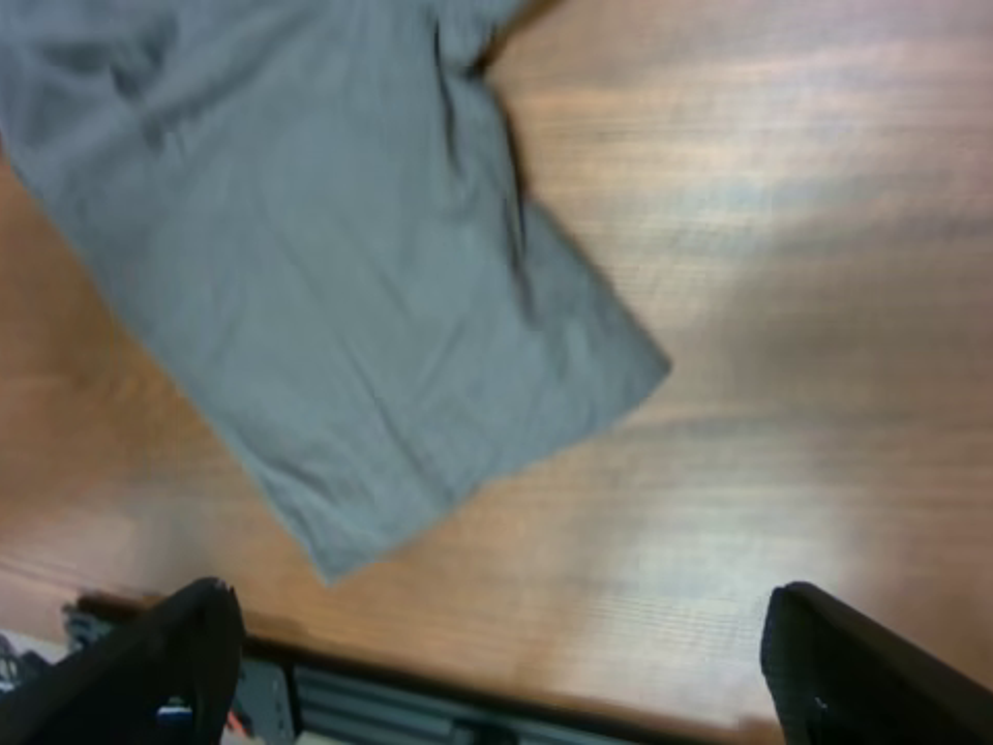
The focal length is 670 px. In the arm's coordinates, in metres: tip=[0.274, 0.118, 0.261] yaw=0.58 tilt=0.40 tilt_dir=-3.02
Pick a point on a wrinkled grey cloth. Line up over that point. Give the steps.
Wrinkled grey cloth: at (255, 141)
Where the gripper would land: (694, 314)
Error right in the image ~ -0.272 m
Error up in the image ~ 0.091 m
Image right, in the arm's axes = (cos(yaw), sin(yaw)) = (cos(0.58), sin(0.58)) = (0.836, 0.548)
Image up, in the arm's axes = (-sin(yaw), cos(yaw)) = (-0.548, 0.836)
Move = error right * image right + error up * image up = -0.272 * (0.836, 0.548) + 0.091 * (-0.548, 0.836) = (-0.277, -0.073) m
Goal = tip + move = (0.274, 0.118) + (-0.277, -0.073) = (-0.003, 0.045) m
Length of the move = sqrt((-0.277)**2 + (-0.073)**2) = 0.286 m
Lined up before the move (within 0.02 m)? 0.286 >= 0.02, so no
